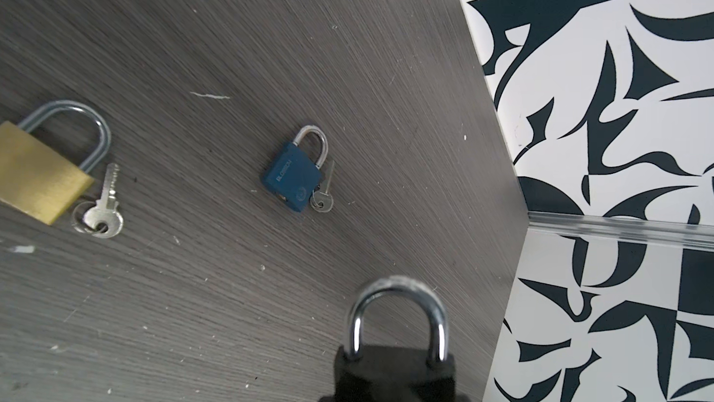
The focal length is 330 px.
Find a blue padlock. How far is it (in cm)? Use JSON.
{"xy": [293, 175], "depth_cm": 24.2}
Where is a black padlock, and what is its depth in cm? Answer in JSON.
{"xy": [393, 384], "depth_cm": 8.0}
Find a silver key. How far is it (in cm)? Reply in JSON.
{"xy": [322, 201], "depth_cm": 27.6}
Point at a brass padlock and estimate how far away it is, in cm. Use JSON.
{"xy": [10, 165], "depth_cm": 13.8}
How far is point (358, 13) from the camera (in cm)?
29.6
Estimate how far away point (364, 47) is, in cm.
30.5
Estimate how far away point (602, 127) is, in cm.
57.0
